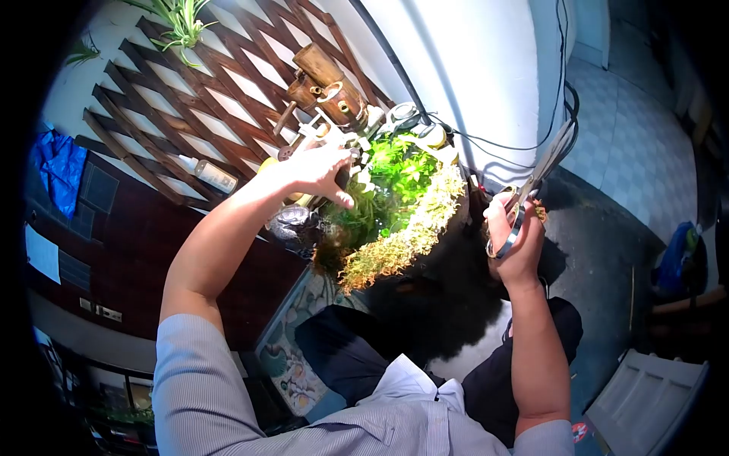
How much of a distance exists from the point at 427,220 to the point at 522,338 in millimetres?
240

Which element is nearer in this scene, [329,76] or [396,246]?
[396,246]

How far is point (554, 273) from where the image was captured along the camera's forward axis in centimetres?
64.9

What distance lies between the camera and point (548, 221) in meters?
0.71

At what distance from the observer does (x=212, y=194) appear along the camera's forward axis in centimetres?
46.1

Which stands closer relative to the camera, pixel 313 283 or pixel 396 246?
pixel 396 246

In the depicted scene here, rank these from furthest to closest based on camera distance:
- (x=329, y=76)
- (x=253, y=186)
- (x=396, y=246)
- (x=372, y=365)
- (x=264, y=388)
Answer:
(x=264, y=388) → (x=372, y=365) → (x=329, y=76) → (x=396, y=246) → (x=253, y=186)

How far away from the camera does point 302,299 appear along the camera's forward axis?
1.16 metres

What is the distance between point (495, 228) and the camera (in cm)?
24.7

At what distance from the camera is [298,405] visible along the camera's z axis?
965 mm

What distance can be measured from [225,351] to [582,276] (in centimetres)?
96.4

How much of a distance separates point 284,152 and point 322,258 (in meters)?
0.29

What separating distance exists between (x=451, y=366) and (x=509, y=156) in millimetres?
729

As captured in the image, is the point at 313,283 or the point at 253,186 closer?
the point at 253,186

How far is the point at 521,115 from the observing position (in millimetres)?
387

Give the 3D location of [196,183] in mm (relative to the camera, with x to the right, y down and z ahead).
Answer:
(-445, -119, 433)

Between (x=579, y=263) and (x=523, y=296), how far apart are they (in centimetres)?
65.1

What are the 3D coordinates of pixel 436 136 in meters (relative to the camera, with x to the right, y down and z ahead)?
(0.118, -0.195, 0.435)

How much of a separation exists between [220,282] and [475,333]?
30.68 inches

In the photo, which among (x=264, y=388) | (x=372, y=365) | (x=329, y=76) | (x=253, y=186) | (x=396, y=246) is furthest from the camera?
(x=264, y=388)

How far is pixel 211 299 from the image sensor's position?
0.776ft

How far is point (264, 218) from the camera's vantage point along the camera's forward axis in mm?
279

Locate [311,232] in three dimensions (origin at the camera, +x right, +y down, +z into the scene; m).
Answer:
(-0.150, -0.001, 0.507)
